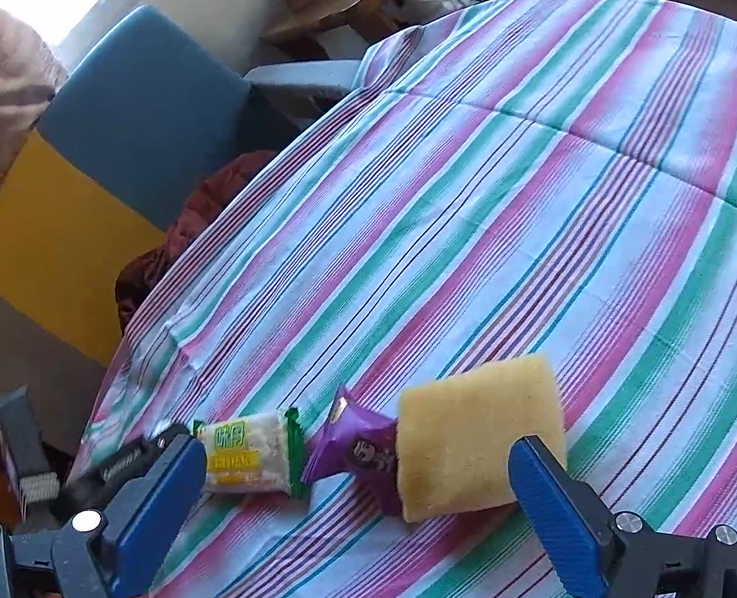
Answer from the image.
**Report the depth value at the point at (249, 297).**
13.1 inches from the camera.

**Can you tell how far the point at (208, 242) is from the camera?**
The camera is 16.3 inches from the point at (208, 242).

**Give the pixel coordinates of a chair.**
(147, 108)

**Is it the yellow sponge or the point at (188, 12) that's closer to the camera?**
It's the yellow sponge.

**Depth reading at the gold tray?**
I don't see any gold tray in this image.

